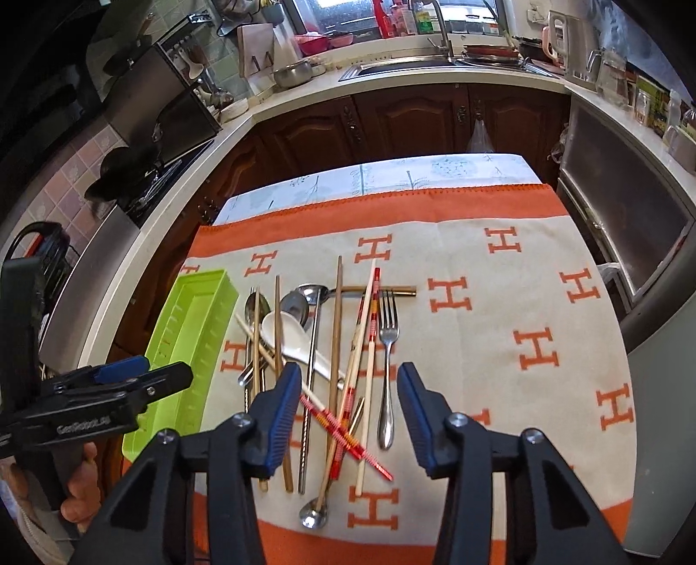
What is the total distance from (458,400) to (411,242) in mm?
205

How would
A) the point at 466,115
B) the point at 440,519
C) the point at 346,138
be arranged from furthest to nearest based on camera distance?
the point at 346,138 → the point at 466,115 → the point at 440,519

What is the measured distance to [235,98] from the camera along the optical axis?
33.19 inches

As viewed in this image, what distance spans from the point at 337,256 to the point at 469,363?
0.216 m

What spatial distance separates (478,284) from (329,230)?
0.226m

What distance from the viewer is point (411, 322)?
273 mm

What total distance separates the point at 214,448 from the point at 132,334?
50.3cm

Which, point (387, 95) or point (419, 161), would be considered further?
point (387, 95)

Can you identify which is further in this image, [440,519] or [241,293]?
[241,293]

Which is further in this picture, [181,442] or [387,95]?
[387,95]

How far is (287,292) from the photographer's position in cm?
34.5

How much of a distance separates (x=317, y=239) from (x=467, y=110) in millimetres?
704

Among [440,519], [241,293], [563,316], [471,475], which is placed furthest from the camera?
[241,293]

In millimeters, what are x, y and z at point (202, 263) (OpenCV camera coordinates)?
(-272, -40, 448)

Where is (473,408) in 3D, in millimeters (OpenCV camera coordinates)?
(114, 113, 203)

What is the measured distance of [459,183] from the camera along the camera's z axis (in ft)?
1.294

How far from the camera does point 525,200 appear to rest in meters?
0.330

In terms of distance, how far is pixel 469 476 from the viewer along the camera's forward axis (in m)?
0.050

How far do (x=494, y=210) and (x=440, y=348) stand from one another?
22.7 centimetres

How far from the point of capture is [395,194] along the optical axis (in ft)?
1.330

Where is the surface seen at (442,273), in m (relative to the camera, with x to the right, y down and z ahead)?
(0.110, -0.012, 0.299)

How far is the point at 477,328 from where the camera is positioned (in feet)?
0.812

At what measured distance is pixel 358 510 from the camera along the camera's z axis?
172 millimetres
